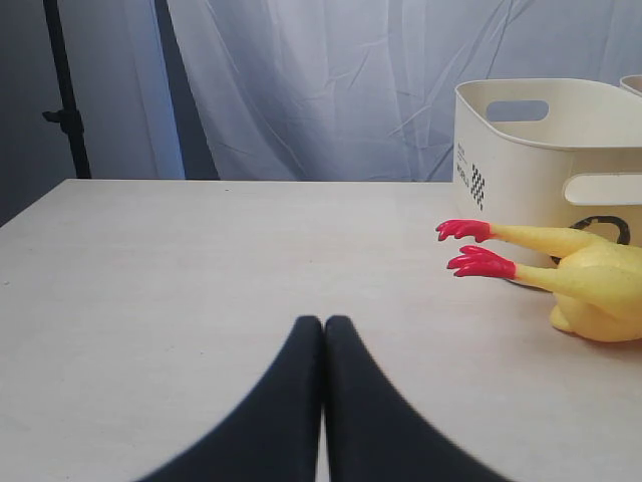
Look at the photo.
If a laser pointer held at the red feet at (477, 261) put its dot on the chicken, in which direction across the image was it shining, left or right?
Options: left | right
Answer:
right
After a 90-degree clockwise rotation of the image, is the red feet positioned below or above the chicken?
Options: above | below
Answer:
above
